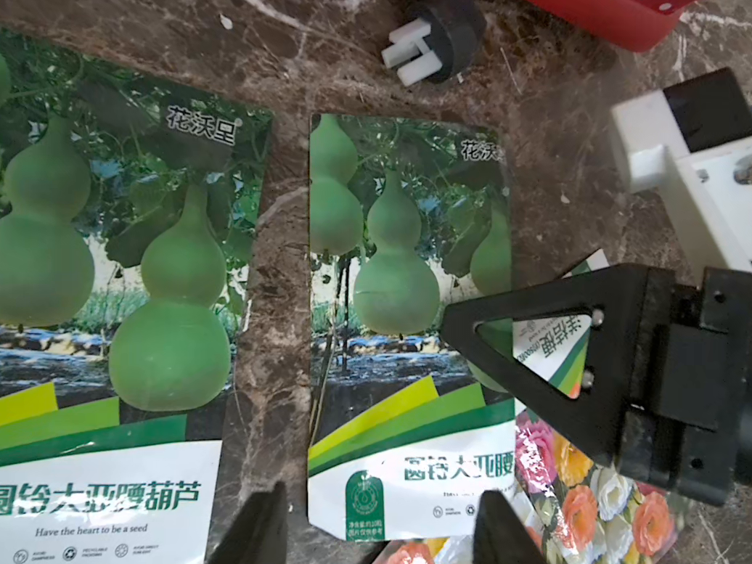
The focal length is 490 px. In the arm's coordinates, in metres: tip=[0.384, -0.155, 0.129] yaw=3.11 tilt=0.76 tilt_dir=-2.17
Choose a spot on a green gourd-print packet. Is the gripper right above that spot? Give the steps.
Green gourd-print packet: pixel (19, 453)
Where the gripper would land: (244, 417)
Gap right in the image: about -0.075 m
Gap up in the image: about -0.004 m
Image right, in the arm's axes = (cos(yaw), sin(yaw)) = (cos(3.11), sin(3.11)) = (-1.000, 0.032)
Image up, in the arm's axes = (-sin(yaw), cos(yaw)) = (-0.032, -1.000)
Move = gap right * image right + gap up * image up = -0.075 * (-1.000, 0.032) + (-0.004) * (-0.032, -1.000) = (0.075, 0.002) m
Target = tip + move = (0.384, -0.155) + (0.075, 0.002) = (0.459, -0.153) m
Length of the move = sqrt(0.075^2 + 0.002^2) = 0.075 m
Lined up (within 0.02 m)? 0.075 >= 0.02, so no
